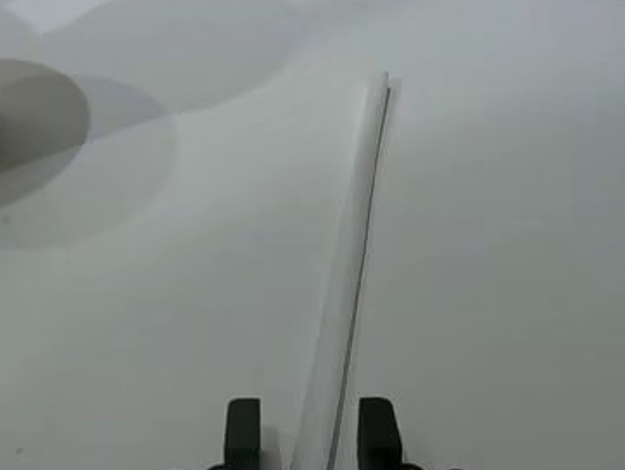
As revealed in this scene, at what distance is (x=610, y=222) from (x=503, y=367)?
7.8cm

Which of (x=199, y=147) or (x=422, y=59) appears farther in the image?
(x=422, y=59)

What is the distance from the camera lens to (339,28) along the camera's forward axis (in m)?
0.320

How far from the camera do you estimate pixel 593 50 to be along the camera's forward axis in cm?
31.5

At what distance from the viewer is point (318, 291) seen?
0.709 ft

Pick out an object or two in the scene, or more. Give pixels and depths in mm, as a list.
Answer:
- straw (347, 265): 223 mm

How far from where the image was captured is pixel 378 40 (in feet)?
1.031

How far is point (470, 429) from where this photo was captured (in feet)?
0.609

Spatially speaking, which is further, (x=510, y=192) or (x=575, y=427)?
(x=510, y=192)

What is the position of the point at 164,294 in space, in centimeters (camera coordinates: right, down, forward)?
(-4.7, 1.9, 21.3)

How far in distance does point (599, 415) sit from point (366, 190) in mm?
105

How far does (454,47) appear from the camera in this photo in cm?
31.3

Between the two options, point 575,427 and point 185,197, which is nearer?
point 575,427

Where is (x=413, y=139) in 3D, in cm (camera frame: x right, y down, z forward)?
(3.8, -3.7, 26.9)

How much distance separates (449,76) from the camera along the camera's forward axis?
298 millimetres

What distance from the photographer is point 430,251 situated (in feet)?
0.754

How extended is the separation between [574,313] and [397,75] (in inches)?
5.17

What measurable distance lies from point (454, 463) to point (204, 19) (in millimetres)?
231
